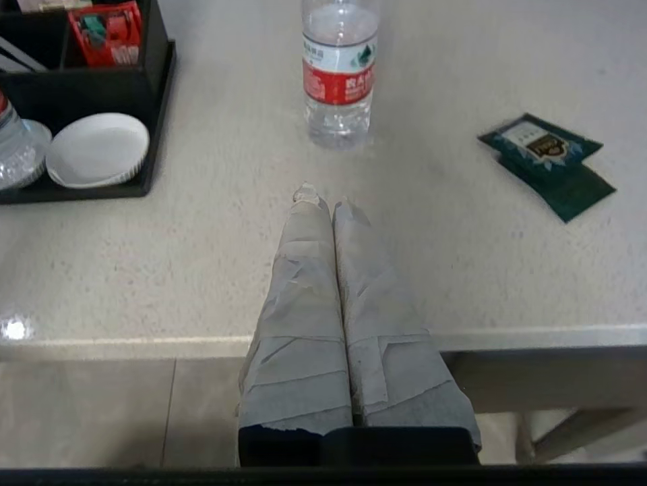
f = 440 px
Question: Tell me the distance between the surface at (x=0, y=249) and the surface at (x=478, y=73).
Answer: 52.4cm

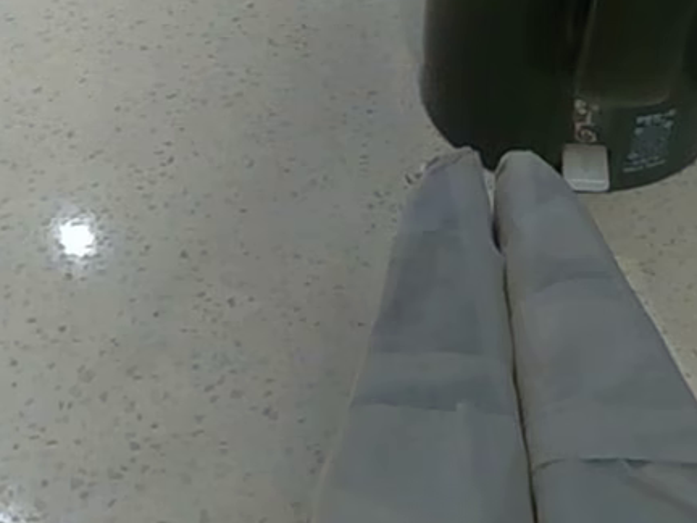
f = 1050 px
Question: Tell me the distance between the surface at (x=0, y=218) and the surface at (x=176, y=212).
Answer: 6.7cm

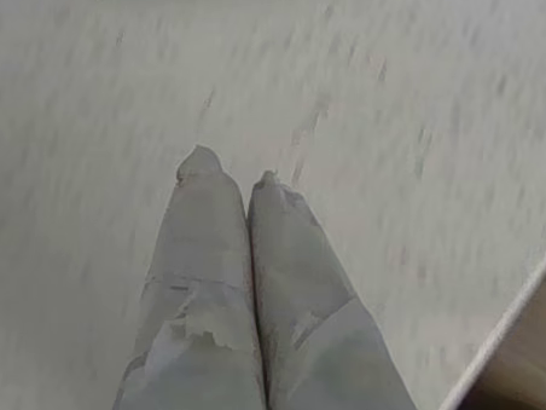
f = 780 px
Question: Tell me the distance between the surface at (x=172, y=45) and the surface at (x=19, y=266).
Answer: 9.1cm

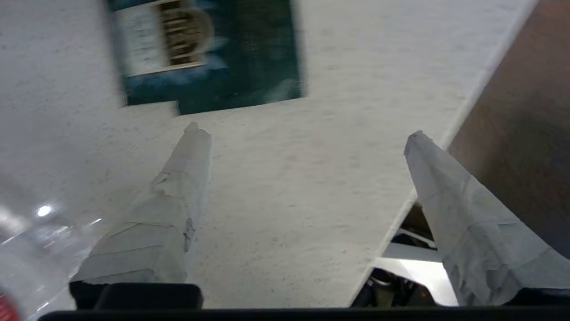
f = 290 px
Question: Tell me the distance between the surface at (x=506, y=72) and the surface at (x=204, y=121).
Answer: 102.2cm

